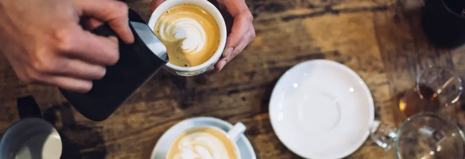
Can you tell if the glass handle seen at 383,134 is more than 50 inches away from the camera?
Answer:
No.
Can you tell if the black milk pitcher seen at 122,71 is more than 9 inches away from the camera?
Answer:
Yes.
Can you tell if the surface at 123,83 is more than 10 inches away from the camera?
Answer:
Yes.
